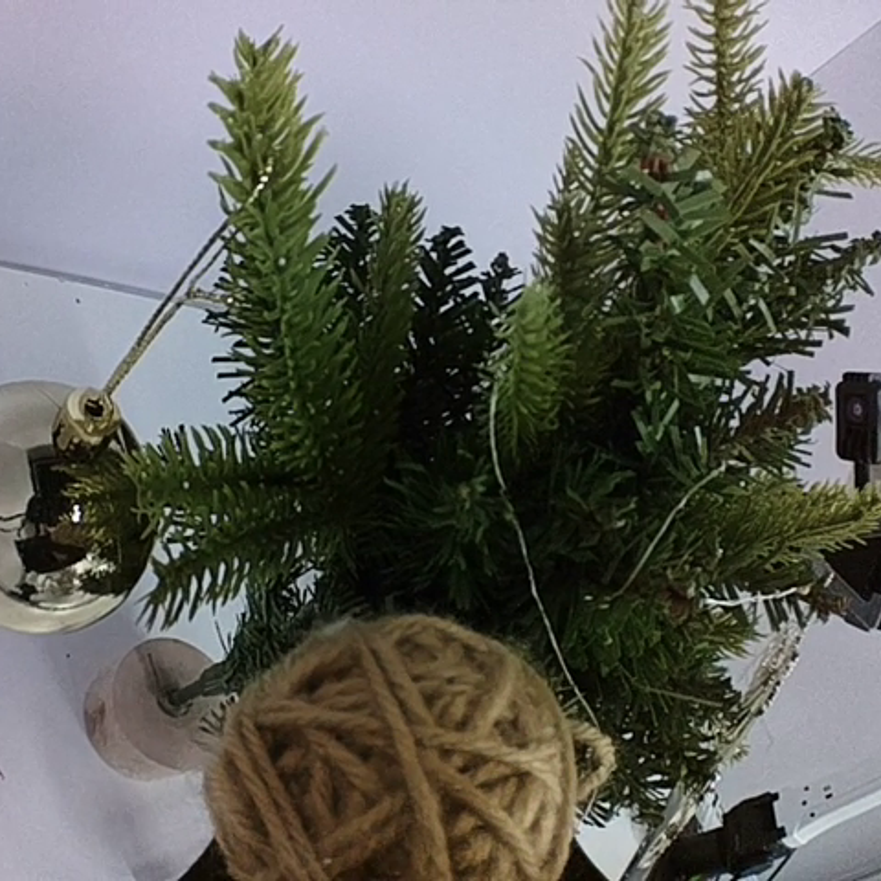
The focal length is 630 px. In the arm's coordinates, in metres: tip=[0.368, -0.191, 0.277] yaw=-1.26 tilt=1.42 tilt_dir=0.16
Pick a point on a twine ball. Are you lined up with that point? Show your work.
Twine ball: at (399, 753)
Going straight down, the gripper lands at: (8, 857)
Gap right in the image ≈ -0.019 m (measured parallel to the ground, though from here the point appears right of the landing spot)
Gap up in the image ≈ -0.012 m (measured parallel to the ground, though from here the point appears above the landing spot)
Image right, in the arm's axes = (cos(yaw), sin(yaw)) = (cos(-1.26), sin(-1.26)) = (0.306, -0.952)
Image up, in the arm's axes = (-sin(yaw), cos(yaw)) = (0.952, 0.306)
Move = gap right × image right + gap up × image up = -0.019 × (0.306, -0.952) + (-0.012) × (0.952, 0.306) = (-0.017, 0.014) m
Goal = tip + move = (0.368, -0.191) + (-0.017, 0.014) = (0.351, -0.177) m
Length of the move = √((-0.017)² + 0.014²) = 0.022 m
Lined up (within 0.02 m)? 0.022 ≥ 0.02, so no
